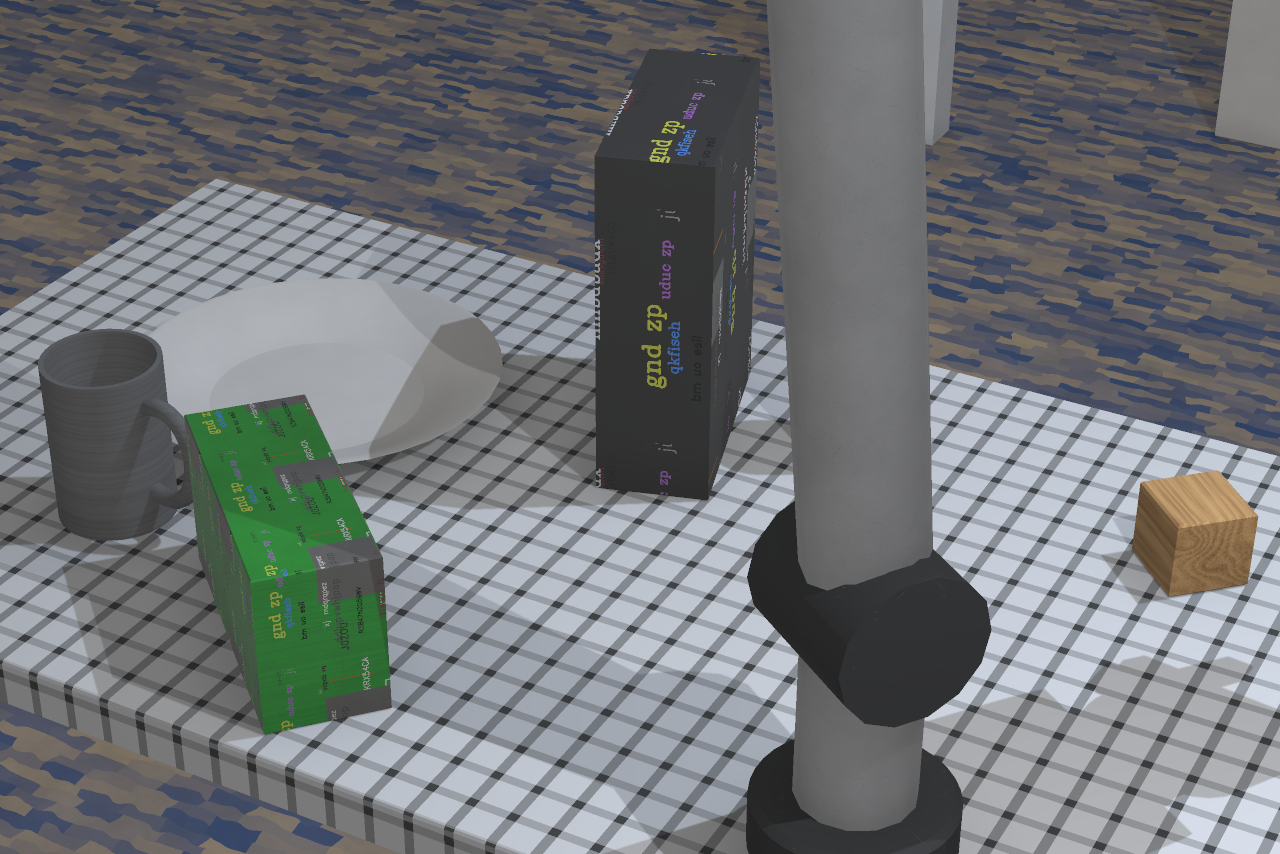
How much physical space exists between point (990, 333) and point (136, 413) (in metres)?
1.800

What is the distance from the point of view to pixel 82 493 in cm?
139.3

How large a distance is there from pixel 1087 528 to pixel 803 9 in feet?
1.869

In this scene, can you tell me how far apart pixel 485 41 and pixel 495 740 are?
8.680 ft

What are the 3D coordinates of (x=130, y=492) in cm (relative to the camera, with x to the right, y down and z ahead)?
(-28.3, 3.6, 139.4)

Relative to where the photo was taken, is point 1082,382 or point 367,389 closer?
point 367,389

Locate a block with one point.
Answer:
(1194, 533)

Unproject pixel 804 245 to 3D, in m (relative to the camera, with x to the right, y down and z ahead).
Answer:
(0.065, -0.072, 0.990)

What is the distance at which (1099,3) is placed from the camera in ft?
12.904

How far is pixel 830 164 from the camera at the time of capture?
0.962m

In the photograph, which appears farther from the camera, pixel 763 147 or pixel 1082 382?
pixel 763 147

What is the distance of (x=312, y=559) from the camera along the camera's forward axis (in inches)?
48.28

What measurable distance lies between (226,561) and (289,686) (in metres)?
0.077

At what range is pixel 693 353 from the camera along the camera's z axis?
4.579 ft

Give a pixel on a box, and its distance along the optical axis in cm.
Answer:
(674, 271), 137.1 cm

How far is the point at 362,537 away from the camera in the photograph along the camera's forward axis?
124.3cm

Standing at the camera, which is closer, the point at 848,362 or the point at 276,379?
the point at 848,362

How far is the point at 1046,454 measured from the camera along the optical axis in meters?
1.490

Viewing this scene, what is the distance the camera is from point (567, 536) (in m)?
1.413
